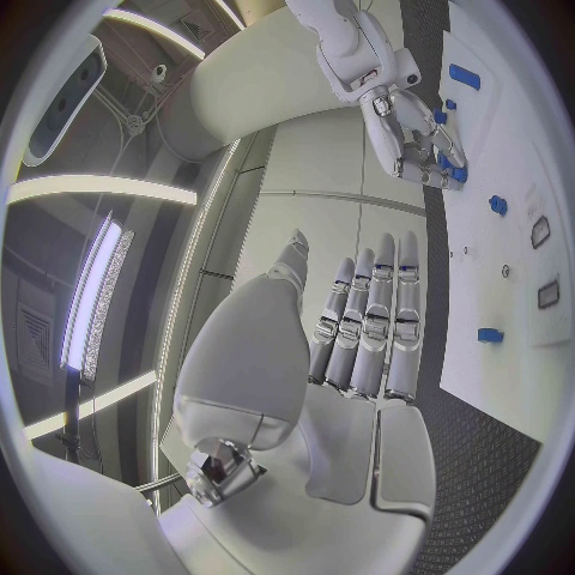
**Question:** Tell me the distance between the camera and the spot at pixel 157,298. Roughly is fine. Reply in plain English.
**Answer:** Relative to the camera, the spot at pixel 157,298 sits at a depth of 1.7 m.

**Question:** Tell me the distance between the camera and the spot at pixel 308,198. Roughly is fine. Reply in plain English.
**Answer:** Relative to the camera, the spot at pixel 308,198 sits at a depth of 1.1 m.

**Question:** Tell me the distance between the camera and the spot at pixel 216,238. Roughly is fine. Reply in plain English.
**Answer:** Relative to the camera, the spot at pixel 216,238 sits at a depth of 2.0 m.

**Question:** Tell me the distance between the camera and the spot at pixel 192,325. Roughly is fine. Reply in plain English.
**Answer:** Relative to the camera, the spot at pixel 192,325 sits at a depth of 2.0 m.

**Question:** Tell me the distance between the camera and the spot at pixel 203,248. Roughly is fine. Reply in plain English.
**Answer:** Relative to the camera, the spot at pixel 203,248 sits at a depth of 2.0 m.

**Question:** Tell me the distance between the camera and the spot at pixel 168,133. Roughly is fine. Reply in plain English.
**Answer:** Relative to the camera, the spot at pixel 168,133 sits at a depth of 1.3 m.

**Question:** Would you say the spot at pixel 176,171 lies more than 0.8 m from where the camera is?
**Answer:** Yes

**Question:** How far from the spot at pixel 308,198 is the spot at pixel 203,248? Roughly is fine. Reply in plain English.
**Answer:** The vector from the spot at pixel 203,248 to the spot at pixel 308,198 has a length of 1.5 m.

